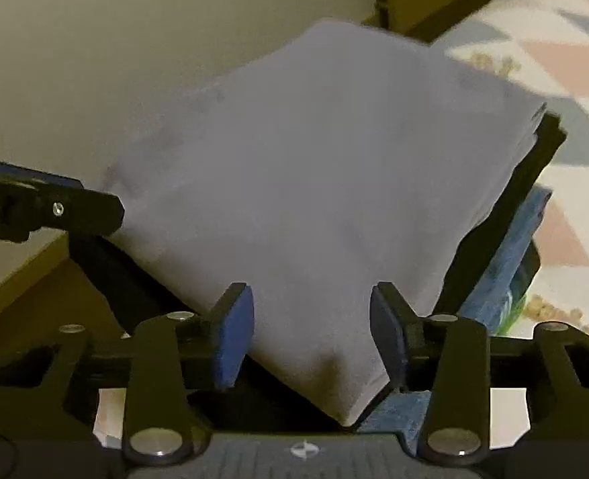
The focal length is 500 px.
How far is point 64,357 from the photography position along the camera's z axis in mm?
80

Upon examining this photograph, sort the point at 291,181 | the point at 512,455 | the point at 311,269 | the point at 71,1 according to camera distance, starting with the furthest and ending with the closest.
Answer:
the point at 71,1 > the point at 291,181 > the point at 311,269 > the point at 512,455

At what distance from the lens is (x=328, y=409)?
0.206 meters

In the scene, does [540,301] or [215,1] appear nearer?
[540,301]

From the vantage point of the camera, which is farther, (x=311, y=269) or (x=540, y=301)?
(x=540, y=301)

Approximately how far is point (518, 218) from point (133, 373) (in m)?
0.288

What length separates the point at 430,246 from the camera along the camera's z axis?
0.719ft

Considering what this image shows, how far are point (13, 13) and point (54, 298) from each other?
2.432ft

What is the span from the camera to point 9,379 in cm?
7.6

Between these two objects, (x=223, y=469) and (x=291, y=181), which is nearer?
(x=223, y=469)

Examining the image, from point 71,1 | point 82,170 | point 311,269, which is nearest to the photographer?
point 311,269

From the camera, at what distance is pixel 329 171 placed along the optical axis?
254 millimetres

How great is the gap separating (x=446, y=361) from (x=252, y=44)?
4.953 feet

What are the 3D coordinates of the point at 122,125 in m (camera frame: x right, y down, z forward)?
(-0.468, -0.299, 1.283)

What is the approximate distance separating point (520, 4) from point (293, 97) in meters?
0.650

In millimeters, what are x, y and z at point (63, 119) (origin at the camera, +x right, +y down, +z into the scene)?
(-582, -288, 1143)

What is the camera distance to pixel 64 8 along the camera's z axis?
986 mm

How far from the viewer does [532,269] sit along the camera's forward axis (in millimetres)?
377

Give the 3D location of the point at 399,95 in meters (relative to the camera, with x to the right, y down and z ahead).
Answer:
(0.060, -0.081, 0.272)

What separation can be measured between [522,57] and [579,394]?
66.4cm

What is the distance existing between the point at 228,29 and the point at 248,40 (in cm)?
8.6

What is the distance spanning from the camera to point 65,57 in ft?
3.472

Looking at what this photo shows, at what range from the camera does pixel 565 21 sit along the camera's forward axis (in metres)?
0.646
